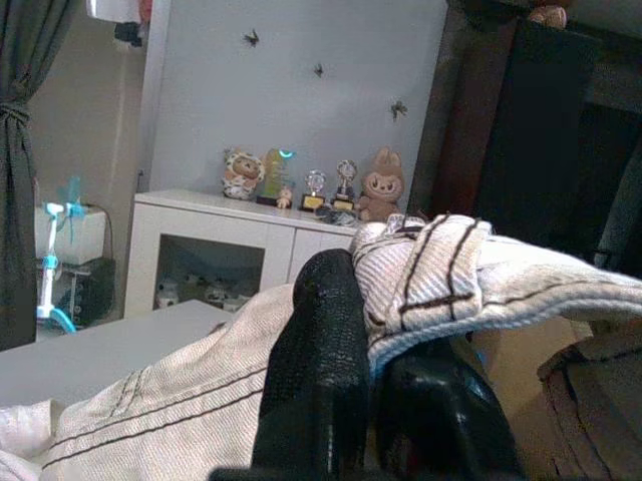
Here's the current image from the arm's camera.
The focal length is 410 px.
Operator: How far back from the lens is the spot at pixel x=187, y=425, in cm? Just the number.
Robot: 10.6
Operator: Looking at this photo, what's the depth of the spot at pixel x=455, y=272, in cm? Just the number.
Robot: 6.4
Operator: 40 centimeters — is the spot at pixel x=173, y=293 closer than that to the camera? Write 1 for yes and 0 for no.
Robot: 0
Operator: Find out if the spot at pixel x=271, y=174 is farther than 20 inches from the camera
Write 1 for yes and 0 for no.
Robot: 1
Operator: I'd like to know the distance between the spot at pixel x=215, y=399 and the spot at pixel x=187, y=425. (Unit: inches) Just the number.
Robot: 0.4
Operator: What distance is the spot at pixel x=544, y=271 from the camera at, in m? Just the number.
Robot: 0.064
